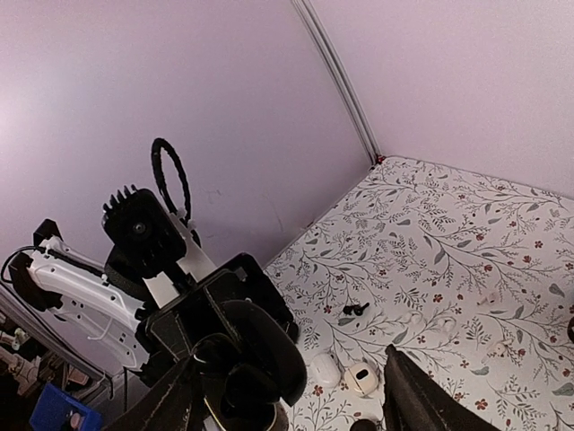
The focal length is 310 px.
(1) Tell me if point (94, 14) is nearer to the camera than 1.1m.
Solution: Yes.
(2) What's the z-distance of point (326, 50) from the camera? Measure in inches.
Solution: 28.7in.
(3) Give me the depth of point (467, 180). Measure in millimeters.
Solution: 620mm.
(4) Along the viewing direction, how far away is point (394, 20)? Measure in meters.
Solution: 0.524m.
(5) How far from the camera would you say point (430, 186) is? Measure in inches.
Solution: 26.4in.
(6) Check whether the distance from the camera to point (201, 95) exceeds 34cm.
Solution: Yes.
